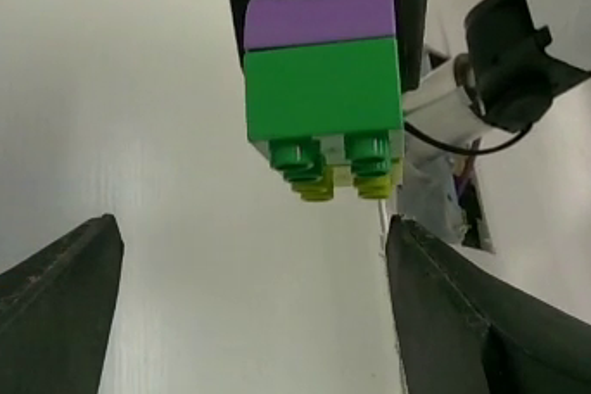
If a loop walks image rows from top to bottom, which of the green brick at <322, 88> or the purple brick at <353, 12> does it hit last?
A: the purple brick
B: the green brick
B
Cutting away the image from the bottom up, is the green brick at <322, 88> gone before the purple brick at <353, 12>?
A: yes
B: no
A
